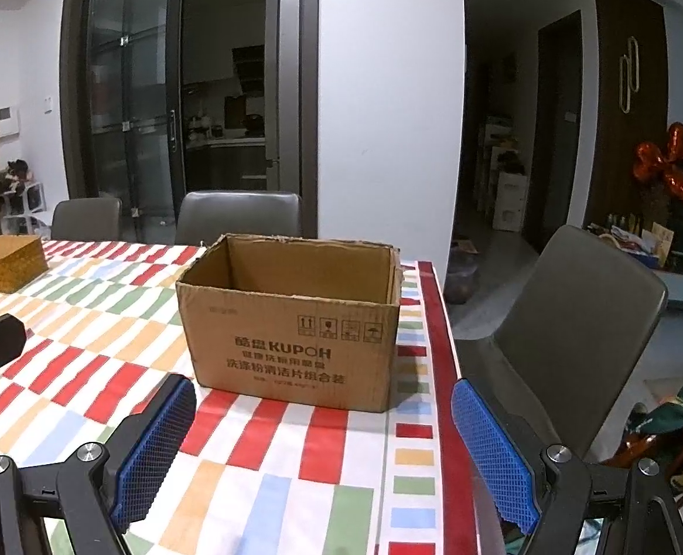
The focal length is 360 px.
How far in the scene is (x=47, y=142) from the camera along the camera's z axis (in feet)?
5.116

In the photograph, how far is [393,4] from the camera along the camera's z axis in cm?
112.5

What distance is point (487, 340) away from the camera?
0.901 metres

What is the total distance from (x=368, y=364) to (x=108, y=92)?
2093mm

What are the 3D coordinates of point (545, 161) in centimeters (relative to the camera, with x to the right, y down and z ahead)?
(191.9, -107.1, 287.0)

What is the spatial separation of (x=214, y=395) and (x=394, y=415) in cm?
21.6

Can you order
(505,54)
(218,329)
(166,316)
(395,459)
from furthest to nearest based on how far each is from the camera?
(505,54) → (166,316) → (218,329) → (395,459)

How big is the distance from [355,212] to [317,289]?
1.096m

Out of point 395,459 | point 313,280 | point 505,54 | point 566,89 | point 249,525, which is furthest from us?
point 505,54

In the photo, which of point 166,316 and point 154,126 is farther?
point 154,126

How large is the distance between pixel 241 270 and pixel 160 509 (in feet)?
1.080

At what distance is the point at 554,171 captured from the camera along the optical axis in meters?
2.669

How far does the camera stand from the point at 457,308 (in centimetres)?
204.0

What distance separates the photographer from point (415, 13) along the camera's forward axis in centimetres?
113.0

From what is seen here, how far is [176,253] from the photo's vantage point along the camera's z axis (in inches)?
31.66

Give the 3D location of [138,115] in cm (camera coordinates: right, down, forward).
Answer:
(-107.3, -86.9, 156.7)

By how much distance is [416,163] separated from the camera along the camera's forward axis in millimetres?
1411

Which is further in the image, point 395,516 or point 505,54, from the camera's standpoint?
point 505,54

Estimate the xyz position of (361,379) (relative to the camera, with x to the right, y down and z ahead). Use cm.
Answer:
(2.1, 10.6, 36.8)

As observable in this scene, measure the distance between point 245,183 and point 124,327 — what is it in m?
3.279

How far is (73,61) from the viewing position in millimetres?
1385

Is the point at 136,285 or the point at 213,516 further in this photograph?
the point at 136,285

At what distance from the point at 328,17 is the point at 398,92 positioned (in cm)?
42.9
